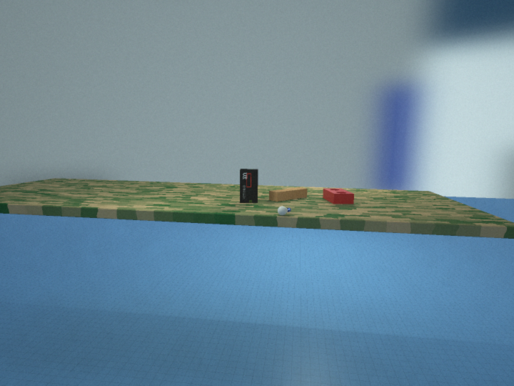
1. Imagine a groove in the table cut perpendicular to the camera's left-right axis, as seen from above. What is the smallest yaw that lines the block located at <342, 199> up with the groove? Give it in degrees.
5°
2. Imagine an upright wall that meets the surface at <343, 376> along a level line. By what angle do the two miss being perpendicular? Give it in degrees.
0°
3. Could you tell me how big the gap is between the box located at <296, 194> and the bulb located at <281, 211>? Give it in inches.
7.3in
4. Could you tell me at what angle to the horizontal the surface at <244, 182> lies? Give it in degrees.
90°
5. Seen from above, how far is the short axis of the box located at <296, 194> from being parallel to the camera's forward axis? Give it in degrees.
42°
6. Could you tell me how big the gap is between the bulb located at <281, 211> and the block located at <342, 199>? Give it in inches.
9.0in
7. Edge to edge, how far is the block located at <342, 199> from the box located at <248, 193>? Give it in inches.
9.5in
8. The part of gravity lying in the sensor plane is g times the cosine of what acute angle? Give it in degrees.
9°
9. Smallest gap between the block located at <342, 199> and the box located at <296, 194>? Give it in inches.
2.2in
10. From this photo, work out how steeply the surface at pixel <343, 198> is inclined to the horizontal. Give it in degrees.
90°
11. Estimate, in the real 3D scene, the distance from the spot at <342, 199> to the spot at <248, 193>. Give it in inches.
11.9in
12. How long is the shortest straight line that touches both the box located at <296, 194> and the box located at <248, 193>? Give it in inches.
2.1in
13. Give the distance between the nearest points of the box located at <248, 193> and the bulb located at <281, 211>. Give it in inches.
6.8in
